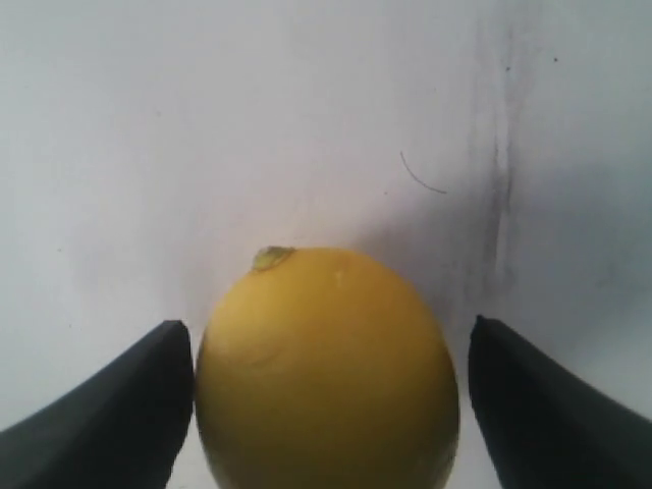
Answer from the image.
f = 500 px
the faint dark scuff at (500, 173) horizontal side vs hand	Right
